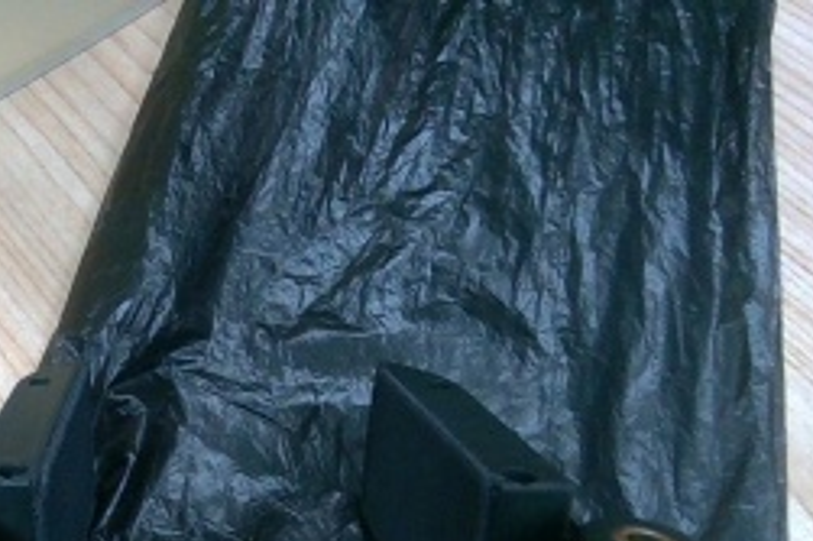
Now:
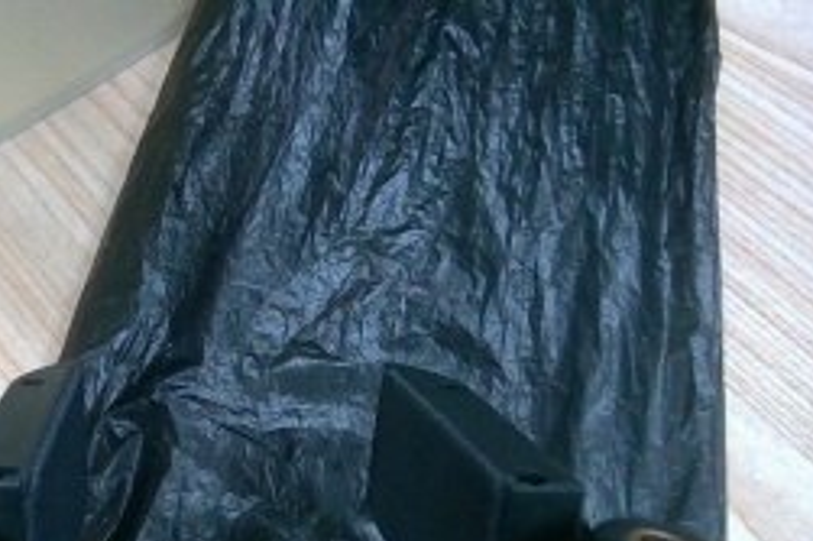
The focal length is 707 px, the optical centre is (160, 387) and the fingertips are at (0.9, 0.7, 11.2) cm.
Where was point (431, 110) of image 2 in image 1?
[458, 63]
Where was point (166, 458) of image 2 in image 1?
[172, 436]
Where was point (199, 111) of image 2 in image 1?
[208, 65]
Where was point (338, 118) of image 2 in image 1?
[357, 75]
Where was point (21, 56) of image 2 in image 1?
[16, 6]
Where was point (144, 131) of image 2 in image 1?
[148, 88]
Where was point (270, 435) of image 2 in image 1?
[283, 412]
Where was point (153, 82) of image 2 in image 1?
[159, 36]
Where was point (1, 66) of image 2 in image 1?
out of view
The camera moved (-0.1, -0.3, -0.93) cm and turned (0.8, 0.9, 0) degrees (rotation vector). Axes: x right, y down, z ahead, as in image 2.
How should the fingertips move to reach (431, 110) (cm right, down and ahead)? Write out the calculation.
Same point in image 1: (458, 63)
Lens distortion: small
With the camera's turn undone = (458, 63) rotated by (-0.8, -0.9, 0) degrees = (443, 77)
Shift in y = 77 − 110 = -33 px
Pixels from centre = 77 − 387 = -310 px
Depth = (focal length × move down − pixels from centre × move ahead) / shift = (707 × (-0.3) − (-310) × (-0.93)) / (-33) = (-212.1 − 288.3) / (-33) = -500.4 / (-33) = 15.2 cm
Right of the camera = (x − centre x) × depth / focal length = (431 − 160) × 15.2 / 707 = 5.8 cm
Down from the camera = (y − centre y) × depth / focal length = (110 − 387) × 15.2 / 707 = -6.0 cm
From the fingertips = (right, down, depth) − fingertips = (5.8, -6.0, 15.2) − (0.9, 0.7, 11.2) = (4.9, -6.7, 4.0) cm
If I closed now, would that point be between the fingertips? no
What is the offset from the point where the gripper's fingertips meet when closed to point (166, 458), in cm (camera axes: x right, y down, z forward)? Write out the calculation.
Same point in image 1: (172, 436)
Lens distortion: small
With the camera's turn undone = (172, 436) rotated by (-0.8, -0.9, 0) degrees = (161, 446)
Shift in y = 446 − 458 = -12 px
Pixels from centre = 446 − 387 = 59 px
Depth = (focal length × move down − pixels from centre × move ahead) / shift = (707 × (-0.3) − 59 × (-0.93)) / (-12) = (-212.1 − (-54.87)) / (-12) = -157.23 / (-12) = 13.1 cm
Right of the camera = (x − centre x) × depth / focal length = (166 − 160) × 13.1 / 707 = 0.1 cm
Down from the camera = (y − centre y) × depth / focal length = (458 − 387) × 13.1 / 707 = 1.3 cm
From the fingertips = (right, down, depth) − fingertips = (0.1, 1.3, 13.1) − (0.9, 0.7, 11.2) = (-0.8, 0.6, 1.9) cm
If I closed now, would that point be between the fingertips? no
